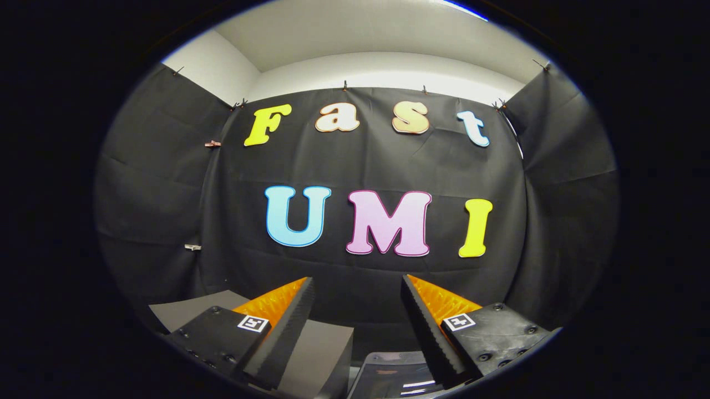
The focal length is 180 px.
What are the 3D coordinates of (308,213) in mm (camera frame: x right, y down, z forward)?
(-227, 59, 765)

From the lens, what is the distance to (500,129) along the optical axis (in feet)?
2.638

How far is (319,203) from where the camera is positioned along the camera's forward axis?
2.523 feet

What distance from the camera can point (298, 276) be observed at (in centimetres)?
72.7

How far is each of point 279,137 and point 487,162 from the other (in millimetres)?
1138

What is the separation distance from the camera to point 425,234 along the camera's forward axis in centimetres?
72.1

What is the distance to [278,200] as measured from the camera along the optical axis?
0.779 metres

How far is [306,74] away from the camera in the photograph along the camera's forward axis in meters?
0.917

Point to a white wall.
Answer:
(383, 69)

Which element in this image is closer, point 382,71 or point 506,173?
point 506,173

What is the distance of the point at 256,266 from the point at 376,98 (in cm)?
122.9

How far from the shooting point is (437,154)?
782 mm

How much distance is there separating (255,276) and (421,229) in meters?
0.868

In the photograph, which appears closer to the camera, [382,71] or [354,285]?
[354,285]

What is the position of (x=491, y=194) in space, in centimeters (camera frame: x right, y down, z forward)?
(67.9, -4.5, 73.7)

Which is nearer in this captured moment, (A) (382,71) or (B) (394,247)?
(B) (394,247)

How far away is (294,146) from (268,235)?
516mm

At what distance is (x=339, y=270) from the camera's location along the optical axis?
724 millimetres
